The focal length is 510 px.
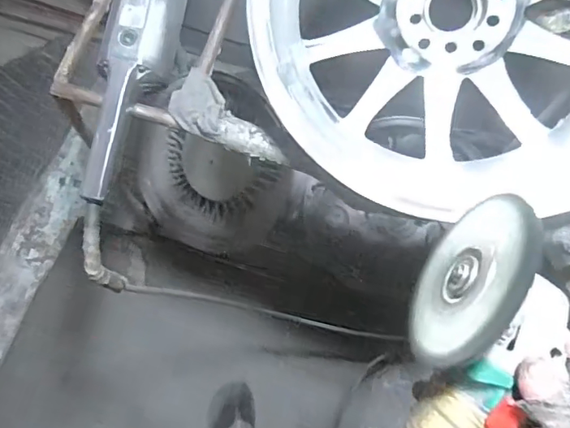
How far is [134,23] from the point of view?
60.3cm

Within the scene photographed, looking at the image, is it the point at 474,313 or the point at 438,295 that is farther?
the point at 438,295

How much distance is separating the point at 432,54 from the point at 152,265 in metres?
0.82

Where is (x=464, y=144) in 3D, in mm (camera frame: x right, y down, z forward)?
(234, -96, 691)

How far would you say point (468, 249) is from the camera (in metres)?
0.39

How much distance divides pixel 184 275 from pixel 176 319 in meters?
0.10

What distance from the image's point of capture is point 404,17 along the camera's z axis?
649 mm

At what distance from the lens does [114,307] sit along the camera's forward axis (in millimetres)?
1233

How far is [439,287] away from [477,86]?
388 mm

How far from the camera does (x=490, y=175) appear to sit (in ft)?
2.14

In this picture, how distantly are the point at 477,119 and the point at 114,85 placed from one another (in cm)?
47.1

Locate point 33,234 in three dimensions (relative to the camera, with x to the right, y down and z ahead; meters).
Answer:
(-0.657, 0.049, 1.293)

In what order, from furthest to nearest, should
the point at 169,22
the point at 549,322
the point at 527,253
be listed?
the point at 169,22 → the point at 549,322 → the point at 527,253

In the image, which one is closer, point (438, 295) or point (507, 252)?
point (507, 252)

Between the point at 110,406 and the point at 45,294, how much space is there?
306 mm

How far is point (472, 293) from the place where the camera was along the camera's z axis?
0.36m

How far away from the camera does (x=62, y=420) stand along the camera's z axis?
1.19m

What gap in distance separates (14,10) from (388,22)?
127.6 cm

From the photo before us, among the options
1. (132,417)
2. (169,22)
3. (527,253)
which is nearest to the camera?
(527,253)

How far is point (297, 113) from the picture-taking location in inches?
22.63

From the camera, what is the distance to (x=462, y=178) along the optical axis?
65.2 cm

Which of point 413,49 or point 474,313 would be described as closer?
point 474,313

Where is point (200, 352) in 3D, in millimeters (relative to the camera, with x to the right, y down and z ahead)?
(-203, 315, 1220)
